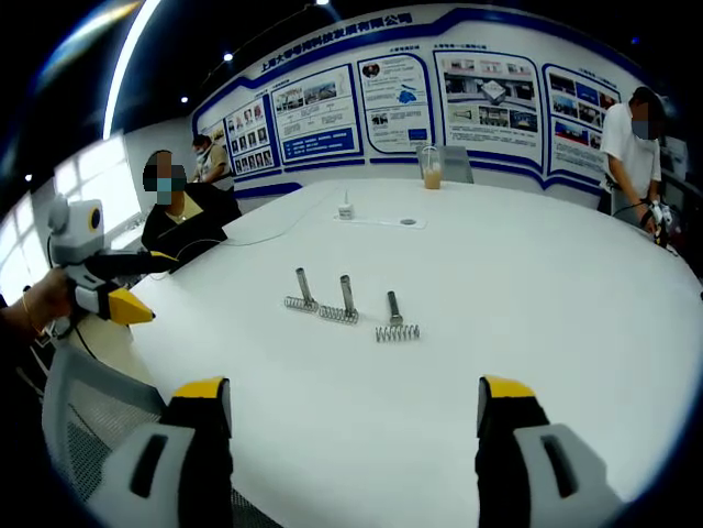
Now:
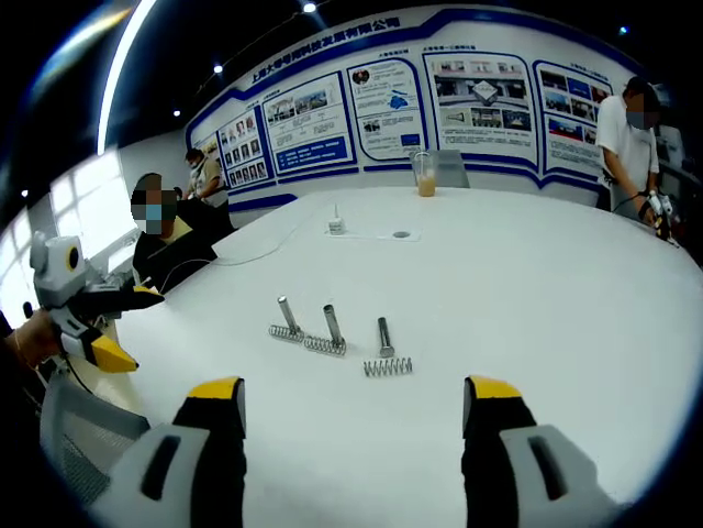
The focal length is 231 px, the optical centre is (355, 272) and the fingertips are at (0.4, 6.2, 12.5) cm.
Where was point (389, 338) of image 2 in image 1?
[398, 309]
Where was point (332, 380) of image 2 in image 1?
[343, 347]
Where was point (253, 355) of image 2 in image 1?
[265, 327]
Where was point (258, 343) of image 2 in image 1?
[272, 315]
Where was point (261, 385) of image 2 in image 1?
[271, 357]
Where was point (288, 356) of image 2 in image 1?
[301, 326]
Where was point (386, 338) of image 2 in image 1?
[394, 309]
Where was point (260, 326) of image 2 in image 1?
[274, 298]
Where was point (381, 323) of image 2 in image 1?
[390, 296]
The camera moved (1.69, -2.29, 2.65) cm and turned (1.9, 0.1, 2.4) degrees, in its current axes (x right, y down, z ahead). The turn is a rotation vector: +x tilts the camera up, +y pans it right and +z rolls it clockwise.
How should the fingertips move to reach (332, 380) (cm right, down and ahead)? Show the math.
Same point in image 1: (343, 347)
Lens distortion: too large to triangulate
Estimated depth ≈ 23.3 cm
Right of the camera ≈ -2.5 cm
Down from the camera ≈ 11.8 cm
From the fingertips = (right, down, depth) − fingertips = (-2.5, 11.8, 23.3) − (0.4, 6.2, 12.5) = (-2.9, 5.6, 10.8) cm
Would closing now pinch that exact spot? no
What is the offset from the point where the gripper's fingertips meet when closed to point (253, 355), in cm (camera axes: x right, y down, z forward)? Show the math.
Same point in image 1: (265, 327)
Lens distortion: too large to triangulate
Estimated depth ≈ 27.6 cm
Right of the camera ≈ -13.8 cm
Down from the camera ≈ 11.3 cm
From the fingertips = (right, down, depth) − fingertips = (-13.8, 11.3, 27.6) − (0.4, 6.2, 12.5) = (-14.2, 5.1, 15.1) cm
Would closing now pinch that exact spot? no
